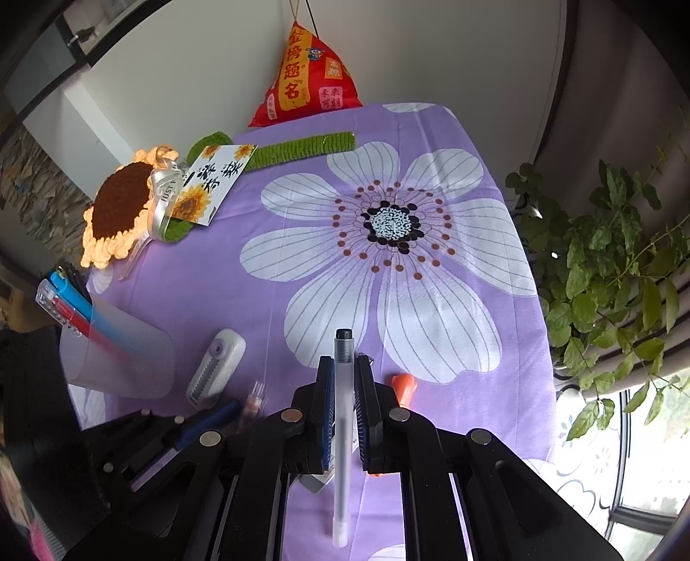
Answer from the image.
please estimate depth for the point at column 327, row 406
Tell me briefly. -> About 8.5 centimetres.
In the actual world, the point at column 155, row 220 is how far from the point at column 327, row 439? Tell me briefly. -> Around 27.4 centimetres.
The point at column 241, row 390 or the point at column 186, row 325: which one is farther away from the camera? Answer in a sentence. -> It would be the point at column 186, row 325.
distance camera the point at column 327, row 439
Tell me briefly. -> Around 7.4 centimetres.
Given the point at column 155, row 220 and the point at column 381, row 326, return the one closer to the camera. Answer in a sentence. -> The point at column 381, row 326 is nearer the lens.
